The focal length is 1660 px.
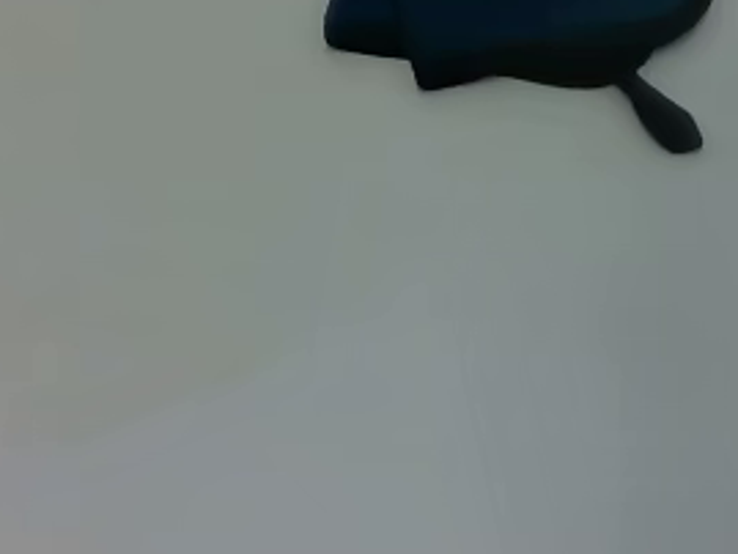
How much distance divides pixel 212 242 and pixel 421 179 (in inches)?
2.82

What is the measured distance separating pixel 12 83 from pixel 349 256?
0.465 feet

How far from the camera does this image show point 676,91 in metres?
0.56

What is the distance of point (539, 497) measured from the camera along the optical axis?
494 millimetres

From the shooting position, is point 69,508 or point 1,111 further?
point 1,111

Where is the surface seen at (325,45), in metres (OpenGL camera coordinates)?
(-0.016, 0.082, -0.584)

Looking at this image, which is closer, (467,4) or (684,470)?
(684,470)

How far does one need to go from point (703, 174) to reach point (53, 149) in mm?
219

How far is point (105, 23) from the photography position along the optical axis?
59.7 cm

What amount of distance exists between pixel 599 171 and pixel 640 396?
0.269 ft

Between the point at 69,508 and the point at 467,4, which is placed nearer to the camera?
the point at 69,508

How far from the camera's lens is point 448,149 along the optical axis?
55.8 cm

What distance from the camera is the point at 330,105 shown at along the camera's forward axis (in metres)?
0.57

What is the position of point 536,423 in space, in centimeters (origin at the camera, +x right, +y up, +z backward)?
(5.0, -4.4, -50.6)

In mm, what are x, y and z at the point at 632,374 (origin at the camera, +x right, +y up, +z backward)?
(80, -30, -511)

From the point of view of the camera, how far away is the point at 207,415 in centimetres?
51.8

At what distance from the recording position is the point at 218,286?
539 millimetres

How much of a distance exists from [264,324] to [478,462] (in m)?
0.08

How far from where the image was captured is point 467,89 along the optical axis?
0.57 metres

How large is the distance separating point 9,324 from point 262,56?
128 mm

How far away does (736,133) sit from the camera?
0.55 m
